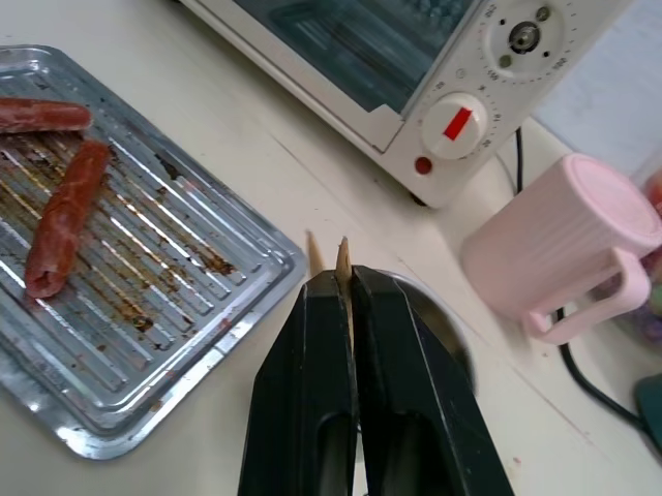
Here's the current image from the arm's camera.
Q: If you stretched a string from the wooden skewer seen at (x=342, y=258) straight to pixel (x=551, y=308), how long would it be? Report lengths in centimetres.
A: ~26.5 centimetres
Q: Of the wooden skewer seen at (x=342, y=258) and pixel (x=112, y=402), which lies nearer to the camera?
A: The wooden skewer seen at (x=342, y=258)
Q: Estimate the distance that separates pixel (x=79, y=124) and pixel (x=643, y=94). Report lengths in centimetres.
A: ~59.5 centimetres
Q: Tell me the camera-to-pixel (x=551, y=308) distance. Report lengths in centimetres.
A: ~30.5 centimetres
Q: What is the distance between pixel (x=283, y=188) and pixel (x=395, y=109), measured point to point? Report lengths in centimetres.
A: ~10.0 centimetres
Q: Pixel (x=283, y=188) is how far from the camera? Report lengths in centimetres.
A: ~29.4 centimetres
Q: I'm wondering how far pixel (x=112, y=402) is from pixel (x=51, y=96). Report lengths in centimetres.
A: ~19.4 centimetres
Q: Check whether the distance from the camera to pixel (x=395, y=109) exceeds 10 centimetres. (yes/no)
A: Yes
